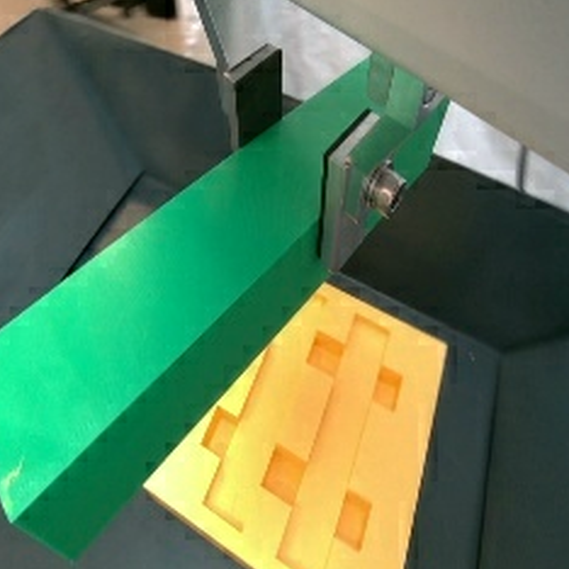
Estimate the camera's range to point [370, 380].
Around 39.9 cm
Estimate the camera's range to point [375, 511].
Around 33.3 cm
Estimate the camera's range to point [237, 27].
Around 12.2 cm
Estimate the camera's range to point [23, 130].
Around 47.6 cm
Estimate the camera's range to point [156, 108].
Around 50.4 cm
